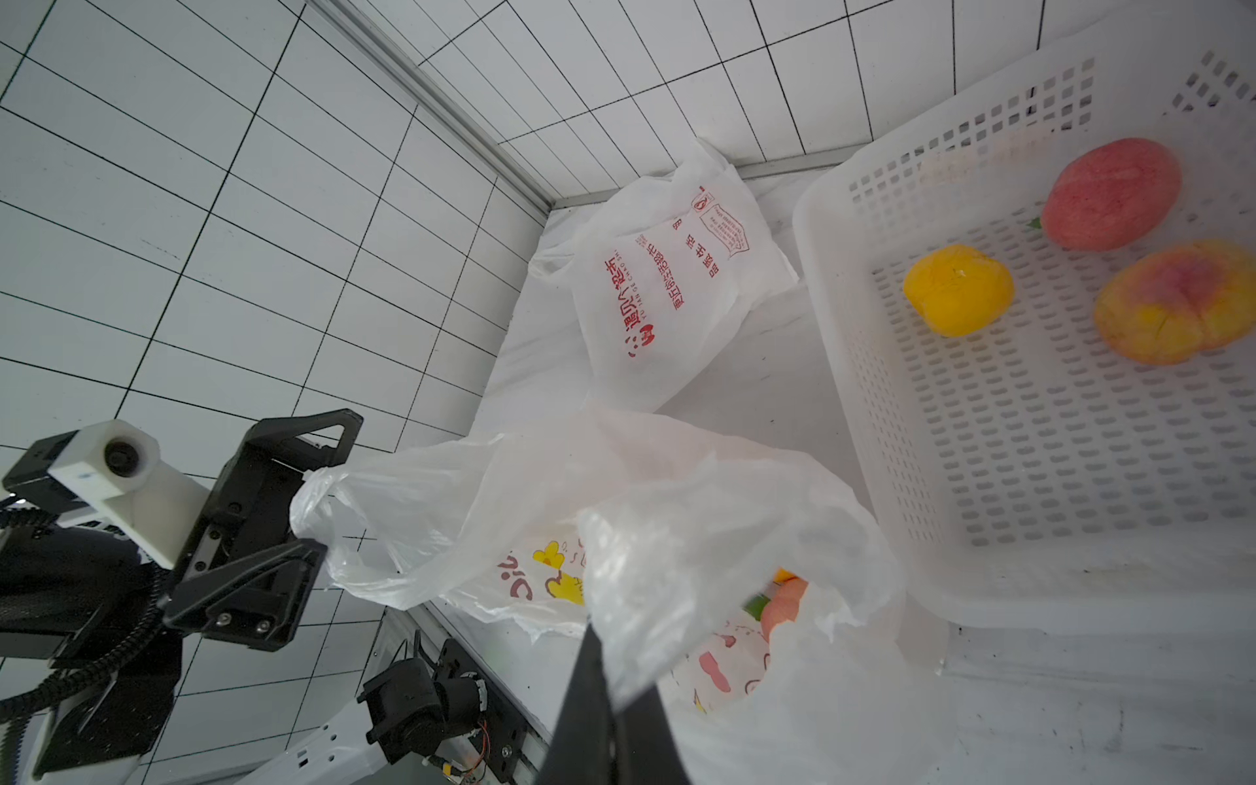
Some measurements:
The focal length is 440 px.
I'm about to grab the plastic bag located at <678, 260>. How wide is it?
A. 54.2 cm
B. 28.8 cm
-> B
